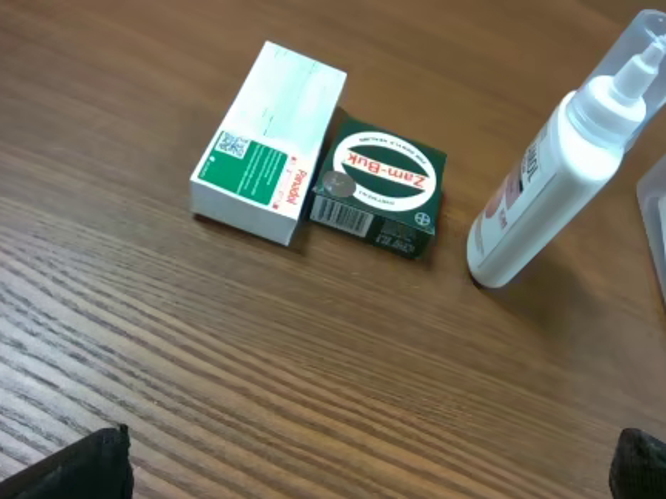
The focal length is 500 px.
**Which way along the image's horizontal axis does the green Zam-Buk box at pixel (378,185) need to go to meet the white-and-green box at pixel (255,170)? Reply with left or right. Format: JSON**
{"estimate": "left"}

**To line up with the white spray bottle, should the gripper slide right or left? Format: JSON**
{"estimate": "right"}

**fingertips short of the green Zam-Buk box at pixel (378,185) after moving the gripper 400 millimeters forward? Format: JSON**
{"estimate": false}

